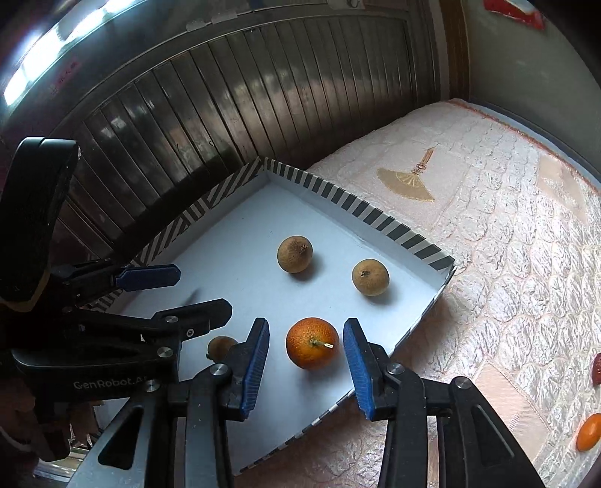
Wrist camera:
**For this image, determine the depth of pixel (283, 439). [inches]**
4.6in or so.

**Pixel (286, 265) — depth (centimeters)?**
The camera is 16.7cm from pixel (286, 265).

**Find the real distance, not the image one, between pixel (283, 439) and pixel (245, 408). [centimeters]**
Close to 8.3cm.

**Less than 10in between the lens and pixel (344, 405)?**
Yep.

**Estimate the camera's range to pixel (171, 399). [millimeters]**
60mm, roughly.

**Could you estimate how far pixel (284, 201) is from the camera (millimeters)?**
The depth is 233mm.

